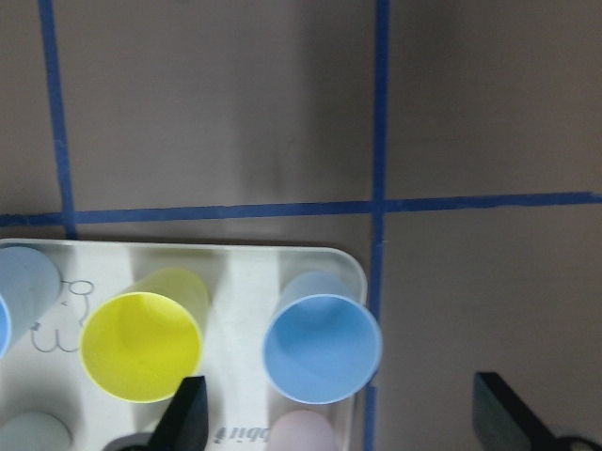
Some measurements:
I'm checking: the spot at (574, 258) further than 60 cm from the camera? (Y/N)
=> N
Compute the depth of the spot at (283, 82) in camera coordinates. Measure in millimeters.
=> 326 mm
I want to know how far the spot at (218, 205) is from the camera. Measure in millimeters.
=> 343 mm
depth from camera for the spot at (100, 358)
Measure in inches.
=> 11.3 in
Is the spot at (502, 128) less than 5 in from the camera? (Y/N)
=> N
